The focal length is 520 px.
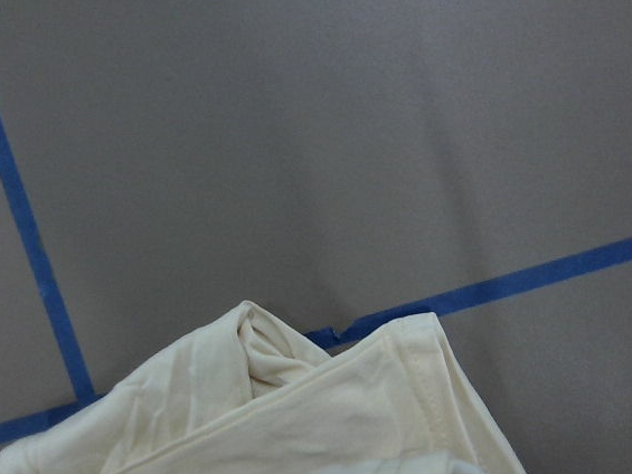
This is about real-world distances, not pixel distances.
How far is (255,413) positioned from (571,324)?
14.7cm

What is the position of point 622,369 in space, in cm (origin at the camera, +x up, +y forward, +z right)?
(-5.9, 23.1, 13.7)

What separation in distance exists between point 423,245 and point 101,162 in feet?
0.512

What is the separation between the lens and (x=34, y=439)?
9.52 inches

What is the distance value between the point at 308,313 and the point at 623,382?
0.145m

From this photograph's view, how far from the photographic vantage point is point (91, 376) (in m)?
0.251

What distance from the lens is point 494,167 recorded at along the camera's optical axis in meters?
0.230

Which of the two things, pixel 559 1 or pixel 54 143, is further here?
pixel 54 143

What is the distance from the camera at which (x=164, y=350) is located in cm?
23.7

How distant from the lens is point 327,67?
9.27 inches

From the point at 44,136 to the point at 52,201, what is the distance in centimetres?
3.1

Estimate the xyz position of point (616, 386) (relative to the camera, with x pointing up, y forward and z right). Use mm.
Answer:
(-67, 231, 135)

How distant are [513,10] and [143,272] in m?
0.205

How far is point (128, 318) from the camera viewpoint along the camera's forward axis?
247mm

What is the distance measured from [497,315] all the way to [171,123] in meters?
0.174

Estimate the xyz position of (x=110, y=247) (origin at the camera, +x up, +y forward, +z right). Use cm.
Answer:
(-0.5, 24.6, -9.8)

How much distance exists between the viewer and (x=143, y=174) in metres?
0.244

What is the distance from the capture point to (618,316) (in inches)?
9.02

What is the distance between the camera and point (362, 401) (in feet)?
0.756
